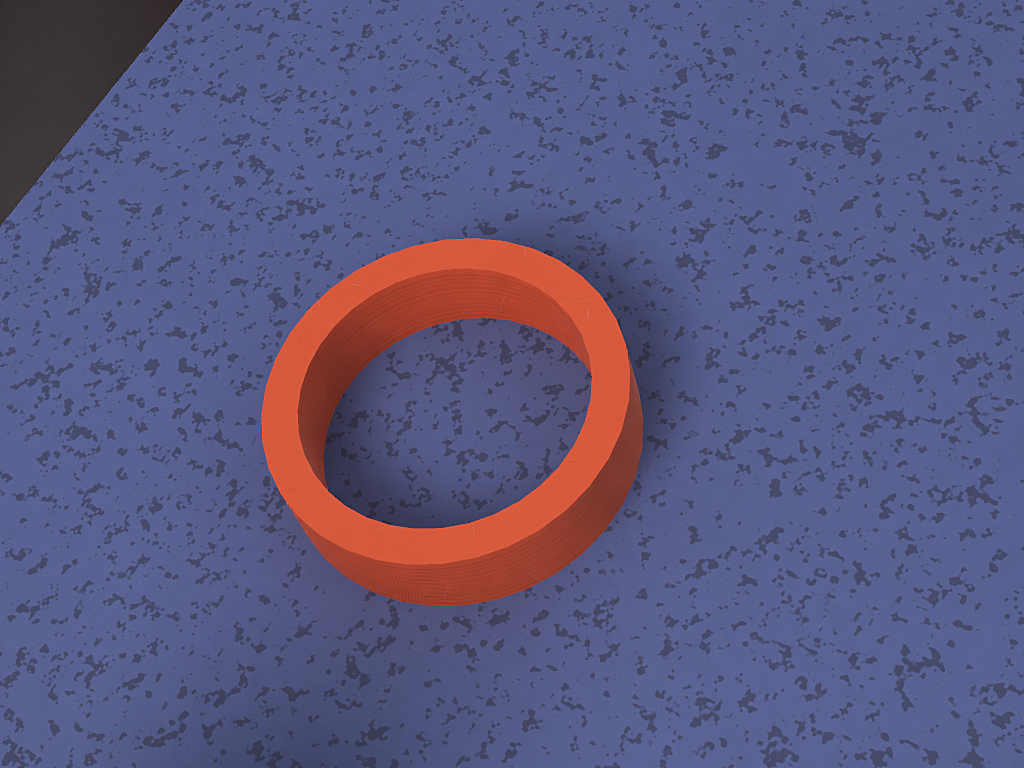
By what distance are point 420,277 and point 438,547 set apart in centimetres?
8.1

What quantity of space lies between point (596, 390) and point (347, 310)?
0.238ft

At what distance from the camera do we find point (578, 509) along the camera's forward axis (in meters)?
0.467

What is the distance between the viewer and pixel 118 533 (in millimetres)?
513

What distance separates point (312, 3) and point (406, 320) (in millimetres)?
131

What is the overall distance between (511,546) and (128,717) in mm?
108

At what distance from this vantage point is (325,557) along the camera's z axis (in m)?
0.494

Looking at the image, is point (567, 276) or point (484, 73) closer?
point (567, 276)

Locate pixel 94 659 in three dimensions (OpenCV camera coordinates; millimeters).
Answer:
(-107, 71, 495)

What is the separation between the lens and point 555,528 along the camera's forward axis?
46.6 centimetres

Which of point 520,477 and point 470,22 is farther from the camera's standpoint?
point 470,22

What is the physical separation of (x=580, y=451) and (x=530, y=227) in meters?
0.091

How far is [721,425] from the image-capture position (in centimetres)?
49.4

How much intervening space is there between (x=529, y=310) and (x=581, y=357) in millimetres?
19

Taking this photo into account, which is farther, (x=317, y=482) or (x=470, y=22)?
(x=470, y=22)

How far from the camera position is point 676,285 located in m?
0.519

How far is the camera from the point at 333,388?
0.516 m

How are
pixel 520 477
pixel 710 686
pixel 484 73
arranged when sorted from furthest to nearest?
pixel 484 73 > pixel 520 477 > pixel 710 686

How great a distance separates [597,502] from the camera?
0.473m

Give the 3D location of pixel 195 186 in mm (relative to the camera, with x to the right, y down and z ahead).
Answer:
(-93, -58, 570)

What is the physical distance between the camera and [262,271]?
0.549 m

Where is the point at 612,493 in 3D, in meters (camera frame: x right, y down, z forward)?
(0.025, 0.027, 0.479)

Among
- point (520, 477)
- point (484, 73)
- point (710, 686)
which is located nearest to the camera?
point (710, 686)
